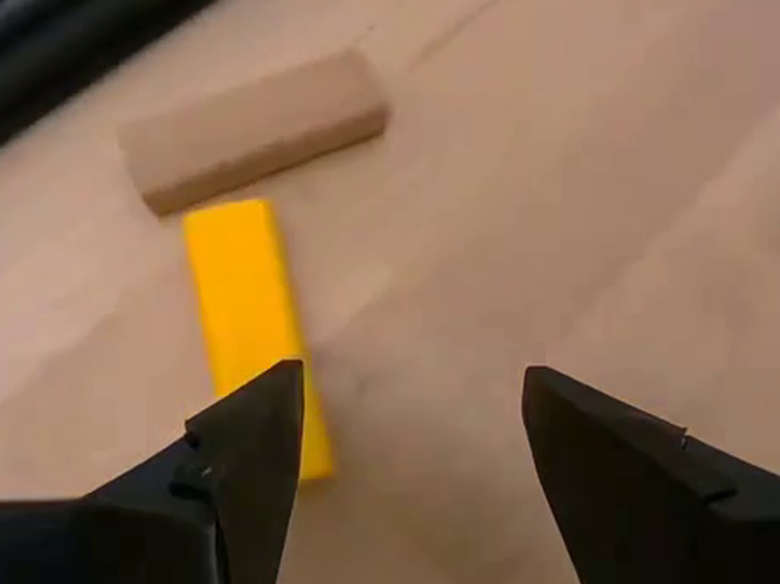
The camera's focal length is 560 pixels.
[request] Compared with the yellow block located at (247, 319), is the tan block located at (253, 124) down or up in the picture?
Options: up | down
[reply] up
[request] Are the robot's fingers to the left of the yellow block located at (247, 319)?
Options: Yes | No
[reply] No
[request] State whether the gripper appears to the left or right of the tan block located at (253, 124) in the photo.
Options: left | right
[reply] right
